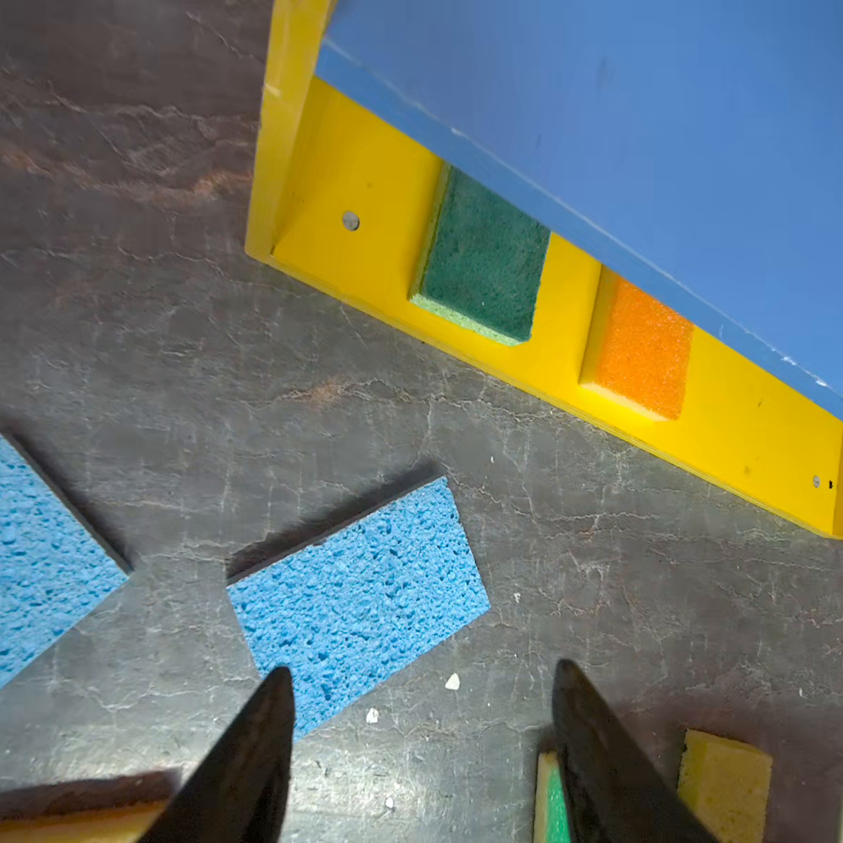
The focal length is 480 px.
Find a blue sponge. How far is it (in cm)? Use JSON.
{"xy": [355, 604], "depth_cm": 23.6}
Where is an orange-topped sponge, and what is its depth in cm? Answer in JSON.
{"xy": [636, 358], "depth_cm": 30.3}
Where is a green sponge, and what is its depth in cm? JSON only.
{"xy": [487, 244], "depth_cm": 26.5}
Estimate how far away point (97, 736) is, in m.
0.20
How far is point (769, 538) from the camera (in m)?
0.39
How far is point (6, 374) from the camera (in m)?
0.20
